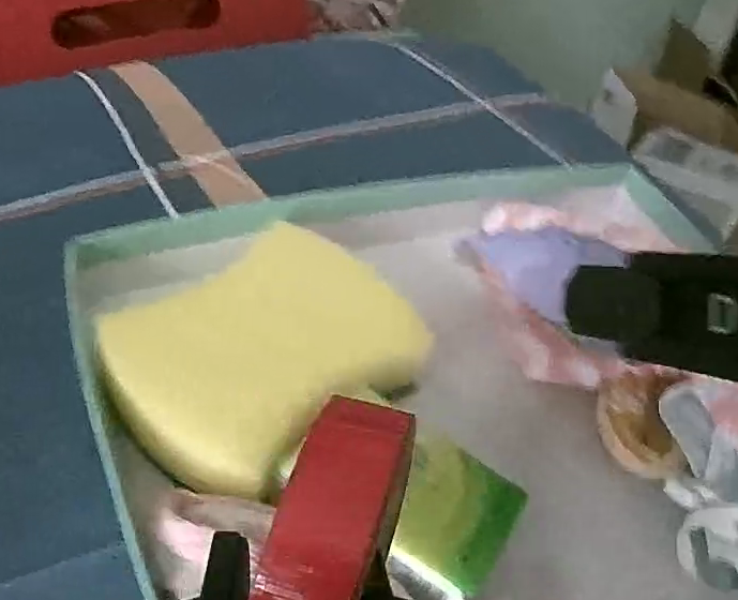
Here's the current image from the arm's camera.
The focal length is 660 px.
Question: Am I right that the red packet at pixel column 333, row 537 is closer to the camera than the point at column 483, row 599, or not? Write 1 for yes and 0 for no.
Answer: 1

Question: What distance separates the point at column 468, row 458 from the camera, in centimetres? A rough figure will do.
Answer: Roughly 19 centimetres from the viewpoint.

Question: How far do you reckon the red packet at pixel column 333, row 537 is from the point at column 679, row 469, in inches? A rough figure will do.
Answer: 7 inches

